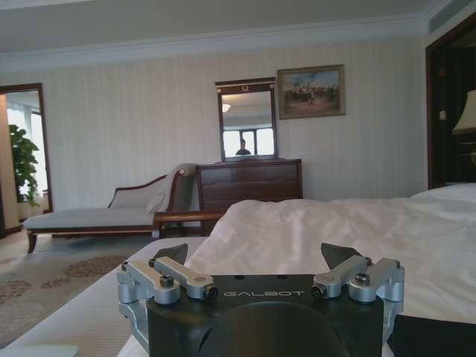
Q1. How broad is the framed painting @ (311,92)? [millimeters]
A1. 812 mm.

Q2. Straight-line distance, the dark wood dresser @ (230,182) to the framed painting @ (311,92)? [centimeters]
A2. 151.1 cm.

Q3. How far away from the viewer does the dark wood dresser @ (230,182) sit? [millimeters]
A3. 3270 mm.

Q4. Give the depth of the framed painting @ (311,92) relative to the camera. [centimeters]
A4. 359.5 cm.

